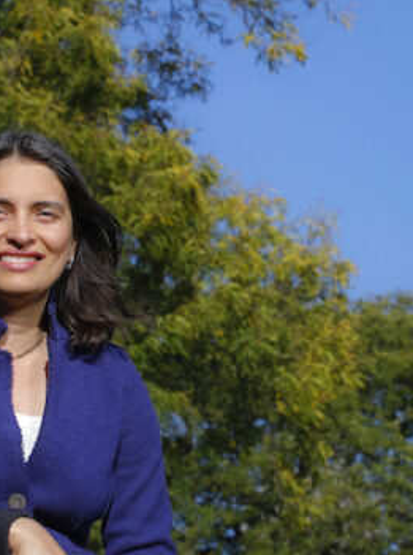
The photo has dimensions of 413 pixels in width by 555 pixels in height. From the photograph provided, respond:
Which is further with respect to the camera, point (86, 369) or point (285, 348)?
point (285, 348)

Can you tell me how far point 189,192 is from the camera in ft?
31.9

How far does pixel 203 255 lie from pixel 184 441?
304cm

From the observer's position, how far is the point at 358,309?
2677 cm

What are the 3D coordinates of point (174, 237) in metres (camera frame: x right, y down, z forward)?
(-0.21, -0.26, 9.92)

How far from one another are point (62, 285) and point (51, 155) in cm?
27

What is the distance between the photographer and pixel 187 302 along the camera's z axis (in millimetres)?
10500

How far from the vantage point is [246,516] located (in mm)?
23093

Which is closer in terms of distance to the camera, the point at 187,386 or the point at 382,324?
the point at 187,386

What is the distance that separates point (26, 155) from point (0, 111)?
6.57 metres

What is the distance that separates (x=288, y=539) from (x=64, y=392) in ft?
66.5

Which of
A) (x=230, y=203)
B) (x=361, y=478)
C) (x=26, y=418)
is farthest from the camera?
(x=361, y=478)

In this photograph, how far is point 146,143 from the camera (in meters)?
10.1

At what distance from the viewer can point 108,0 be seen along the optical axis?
1027 cm

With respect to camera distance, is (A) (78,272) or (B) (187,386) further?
(B) (187,386)

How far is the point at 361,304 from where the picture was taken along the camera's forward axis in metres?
27.0

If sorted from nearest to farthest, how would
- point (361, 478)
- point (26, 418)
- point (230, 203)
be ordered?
point (26, 418) → point (230, 203) → point (361, 478)

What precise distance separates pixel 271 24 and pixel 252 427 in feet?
11.2

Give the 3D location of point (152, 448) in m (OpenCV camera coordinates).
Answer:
(-0.10, 0.33, 2.89)

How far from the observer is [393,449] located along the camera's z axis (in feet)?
77.8

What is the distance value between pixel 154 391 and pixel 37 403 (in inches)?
291

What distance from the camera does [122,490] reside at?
2.83 meters

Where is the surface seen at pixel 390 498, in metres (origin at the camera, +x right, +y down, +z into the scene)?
(2.82, 3.41, 23.01)
